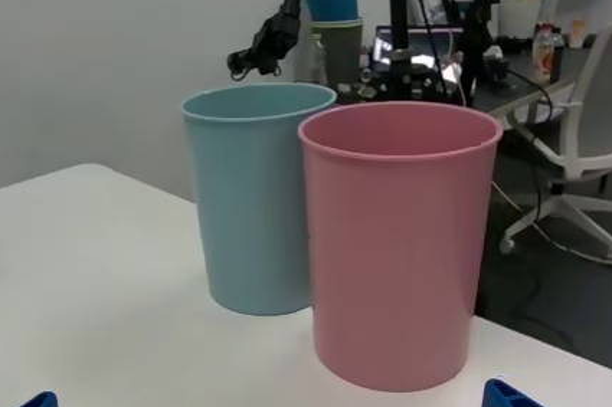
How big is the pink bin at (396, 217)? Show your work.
Real size ≈ 26.6 cm
Edges: (400, 102), (400, 390)
Apparent size = 390 - 102 = 288 px
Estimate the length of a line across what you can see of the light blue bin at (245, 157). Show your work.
Real size ≈ 26.4 cm
Edges: (259, 85), (259, 314)
Apparent size = 314 - 85 = 229 px
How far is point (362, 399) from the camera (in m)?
0.498
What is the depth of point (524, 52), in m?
2.558
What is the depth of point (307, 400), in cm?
50.1
